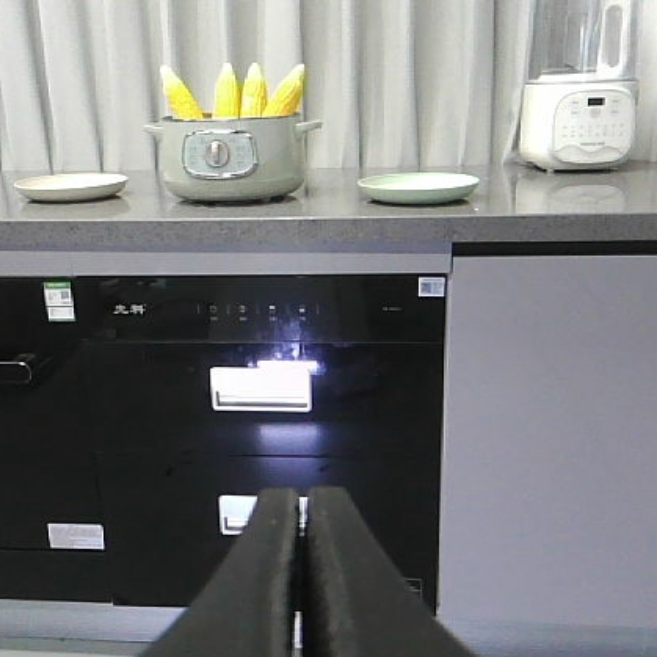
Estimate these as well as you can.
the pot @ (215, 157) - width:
0.4 ft
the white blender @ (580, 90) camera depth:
4.7 ft
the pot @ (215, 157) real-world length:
0.8 ft
